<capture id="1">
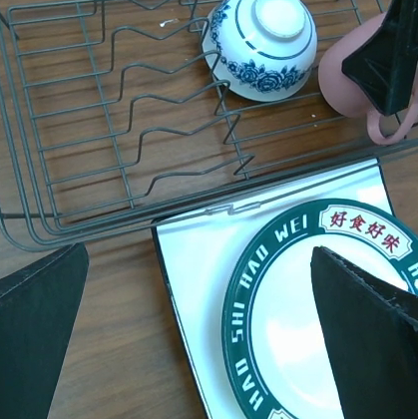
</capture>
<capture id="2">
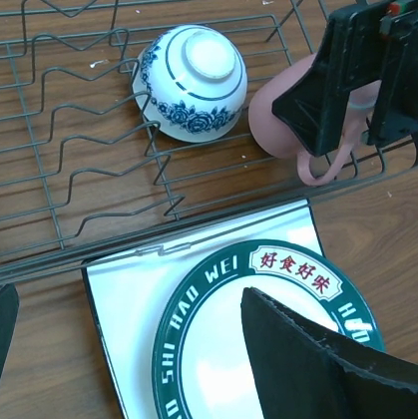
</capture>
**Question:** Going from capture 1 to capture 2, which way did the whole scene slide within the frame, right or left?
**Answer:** left

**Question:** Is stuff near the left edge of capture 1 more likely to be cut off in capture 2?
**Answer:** yes

